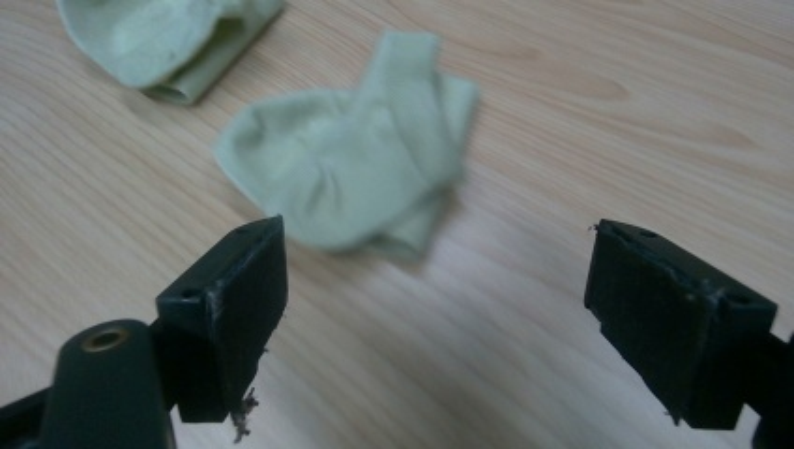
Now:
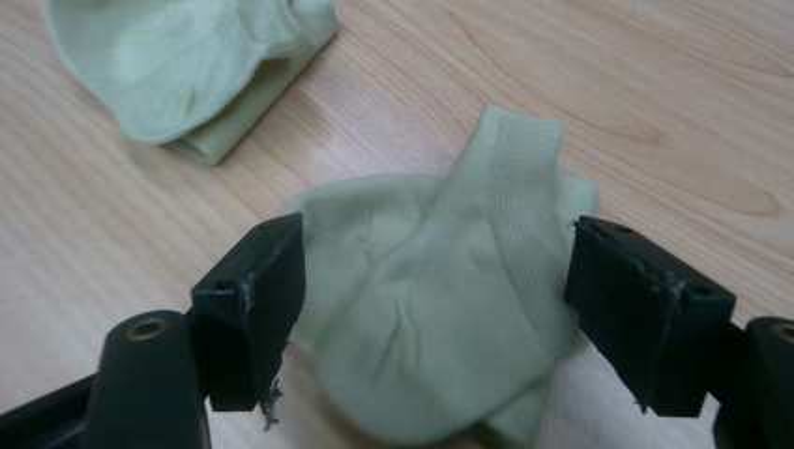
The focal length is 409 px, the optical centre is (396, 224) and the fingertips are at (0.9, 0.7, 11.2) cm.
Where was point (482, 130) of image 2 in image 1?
[381, 48]
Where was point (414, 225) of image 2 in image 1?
[336, 120]
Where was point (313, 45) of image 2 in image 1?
[263, 15]
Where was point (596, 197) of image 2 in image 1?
[477, 93]
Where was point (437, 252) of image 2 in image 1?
[351, 132]
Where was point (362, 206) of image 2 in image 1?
[299, 113]
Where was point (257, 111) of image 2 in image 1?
[222, 64]
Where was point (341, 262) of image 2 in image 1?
[285, 156]
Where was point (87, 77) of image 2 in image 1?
[92, 53]
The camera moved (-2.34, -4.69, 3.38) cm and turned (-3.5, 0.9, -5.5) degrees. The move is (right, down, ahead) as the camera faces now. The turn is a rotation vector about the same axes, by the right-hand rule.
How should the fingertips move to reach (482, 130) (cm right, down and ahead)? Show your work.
In image 1: (381, 48)
Lens distortion: small
Corrected for the turn = (381, 48) rotated by (3.5, -0.9, 5.5) degrees = (393, 17)
Shift in y = 17 - 130 = -113 px
Pixels from centre = 17 - 224 = -207 px
Depth = (focal length * move down - pixels from centre * move ahead) / shift = (409 * (-4.69) - (-207) * 3.38) / (-113) = (-1918.21 - (-699.66)) / (-113) = -1218.55 / (-113) = 10.8 cm
Right of the camera = (x - centre x) * depth / focal length = (482 - 396) * 10.8 / 409 = 2.3 cm
Down from the camera = (y - centre y) * depth / focal length = (130 - 224) * 10.8 / 409 = -2.5 cm
Offset = (right, down, depth) - fingertips = (2.3, -2.5, 10.8) - (0.9, 0.7, 11.2) = (1.4, -3.2, -0.4) cm
Between the fingers? no
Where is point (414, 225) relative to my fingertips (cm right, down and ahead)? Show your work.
In image 1: (336, 120)
Lens distortion: small
Corrected for the turn = (336, 120) rotated by (3.5, -0.9, 5.5) degrees = (340, 87)
Shift in y = 87 - 225 = -138 px
Pixels from centre = 87 - 224 = -137 px
Depth = (focal length * move down - pixels from centre * move ahead) / shift = (409 * (-4.69) - (-137) * 3.38) / (-138) = (-1918.21 - (-463.06)) / (-138) = -1455.15 / (-138) = 10.5 cm
Right of the camera = (x - centre x) * depth / focal length = (414 - 396) * 10.5 / 409 = 0.5 cm
Down from the camera = (y - centre y) * depth / focal length = (225 - 224) * 10.5 / 409 = 0.0 cm
Offset = (right, down, depth) - fingertips = (0.5, 0.0, 10.5) - (0.9, 0.7, 11.2) = (-0.4, -0.7, -0.7) cm
Between the fingers? yes
